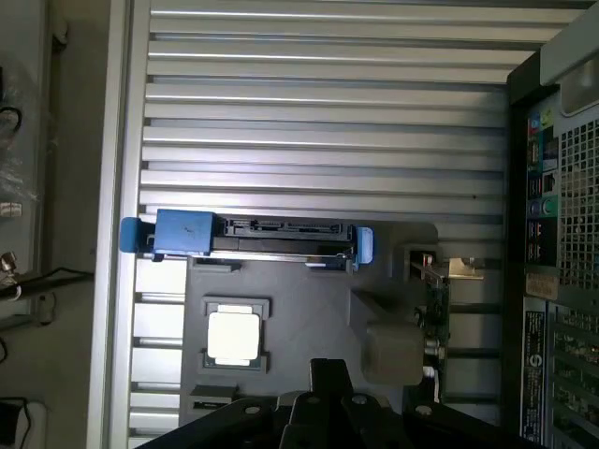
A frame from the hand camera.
Looking at this photo, what's the depth of pixel 547,60? Measure in metres.
Answer:
0.268 m
So how far away from us is pixel 455,155 in this picture? Measure in metres.
Answer:
0.329 m
Depth estimate for pixel 561,350, please. Measure in metres.
Answer:
0.293 m
Along the viewing direction, how far away is pixel 197,403? Measure in metres.
Answer:
0.291 m
distance from pixel 455,155 to pixel 547,60? Measure in metres.
Answer:
0.095 m
Calculate the distance from pixel 367,179 to pixel 527,65. Measure in metres.
Answer:
0.153 m
What's the camera depth reading for pixel 527,65? Measure in metres.
Answer:
0.290 m
Depth estimate for pixel 367,179, please. Measure in metres.
Answer:
0.330 m
